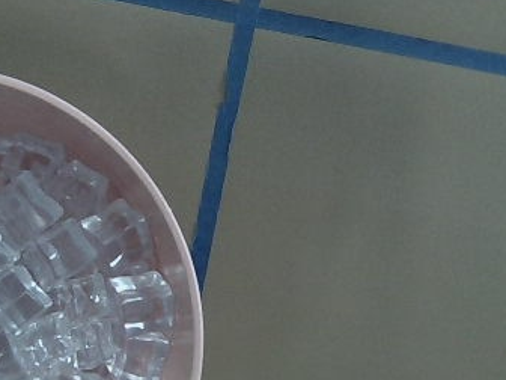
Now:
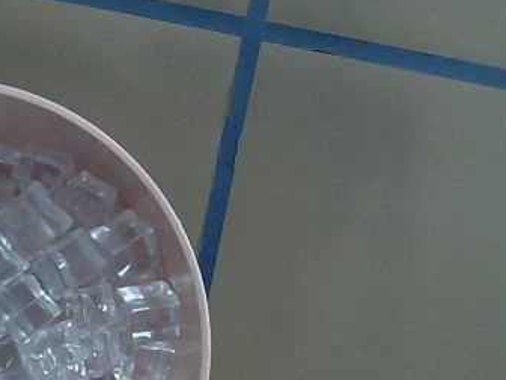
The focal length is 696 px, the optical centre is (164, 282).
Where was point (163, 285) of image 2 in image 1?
[156, 275]
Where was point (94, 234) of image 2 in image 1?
[85, 224]
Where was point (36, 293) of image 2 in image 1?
[27, 284]
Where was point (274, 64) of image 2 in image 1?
[268, 50]
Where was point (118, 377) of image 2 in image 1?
[110, 369]
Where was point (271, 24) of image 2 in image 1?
[265, 11]
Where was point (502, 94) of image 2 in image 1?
[499, 80]
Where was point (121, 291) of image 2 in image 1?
[113, 282]
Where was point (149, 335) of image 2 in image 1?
[142, 326]
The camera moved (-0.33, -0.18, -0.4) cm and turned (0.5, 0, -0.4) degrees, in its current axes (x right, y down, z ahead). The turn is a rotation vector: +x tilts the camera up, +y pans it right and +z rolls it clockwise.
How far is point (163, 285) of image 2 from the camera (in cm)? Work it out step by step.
In image 1: (156, 275)
Lens distortion: small
Without the rotation = (156, 275) rotated by (-0.5, 0, 0.4) degrees = (156, 281)
Disparity in x = 156 − 163 = -7 px, too small to triangulate
Estimated depth ≈ 30.8 cm
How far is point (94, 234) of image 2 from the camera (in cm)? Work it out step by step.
In image 1: (85, 224)
Lens distortion: small
Without the rotation = (85, 224) rotated by (-0.5, 0, 0.4) degrees = (85, 230)
Disparity in x = 85 − 94 = -9 px, too small to triangulate
Estimated depth ≈ 30.4 cm
